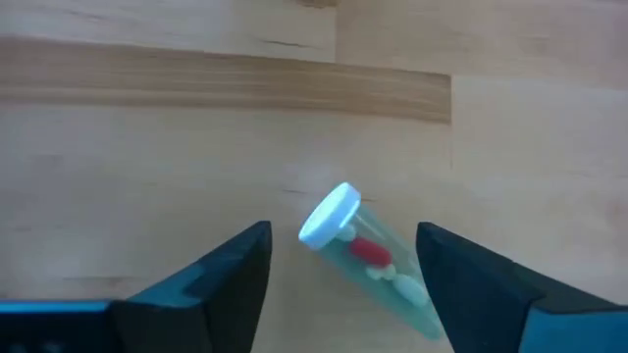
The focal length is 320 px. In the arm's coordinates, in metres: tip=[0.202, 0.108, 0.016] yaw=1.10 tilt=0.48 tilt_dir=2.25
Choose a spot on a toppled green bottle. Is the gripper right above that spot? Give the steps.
Toppled green bottle: at (373, 260)
Where the gripper would land: (343, 234)
Offset right in the image ~ 0.016 m
Offset up in the image ~ -0.011 m
Image right, in the arm's axes = (cos(yaw), sin(yaw)) = (cos(1.10), sin(1.10)) = (0.454, 0.891)
Image up, in the arm's axes = (-sin(yaw), cos(yaw)) = (-0.891, 0.454)
Move = offset right * image right + offset up * image up = 0.016 * (0.454, 0.891) + (-0.011) * (-0.891, 0.454) = (0.017, 0.009) m
New position = tip + move = (0.202, 0.108) + (0.017, 0.009) = (0.219, 0.117) m
Distance to move = sqrt(0.017**2 + 0.009**2) = 0.019 m
Lined up (within 0.02 m)? 0.019 < 0.02, so yes
